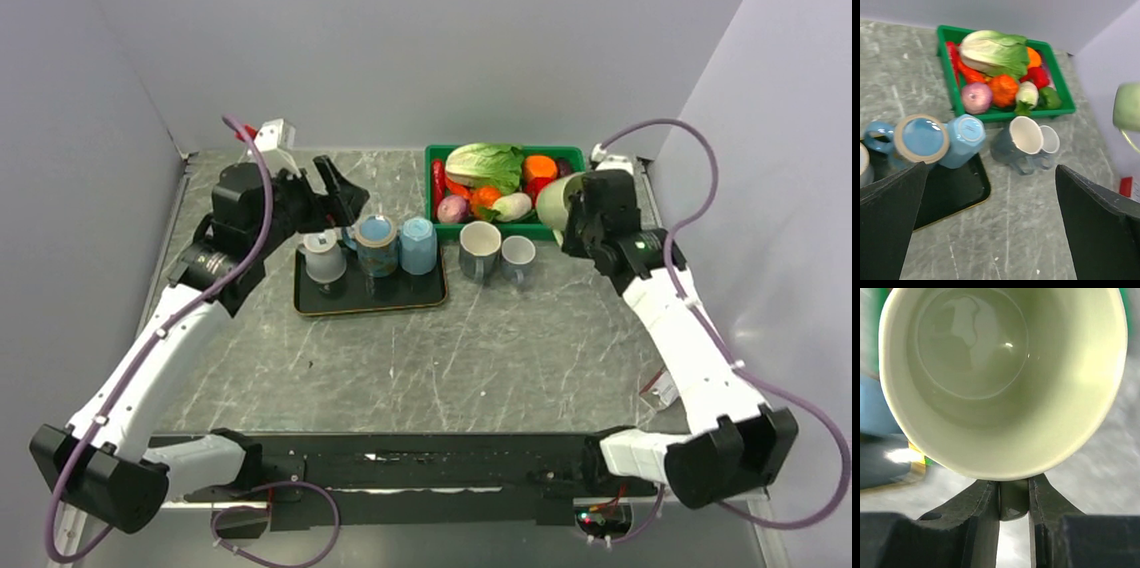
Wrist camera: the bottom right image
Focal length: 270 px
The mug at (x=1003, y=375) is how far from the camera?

approximately 6.8 in

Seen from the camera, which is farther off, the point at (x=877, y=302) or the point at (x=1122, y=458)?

the point at (x=877, y=302)

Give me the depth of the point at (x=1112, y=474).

approximately 14.8 in

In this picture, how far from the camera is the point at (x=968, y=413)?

approximately 5.8 in

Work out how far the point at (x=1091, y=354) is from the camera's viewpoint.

approximately 4.3 in

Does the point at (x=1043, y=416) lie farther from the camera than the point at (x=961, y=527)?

yes

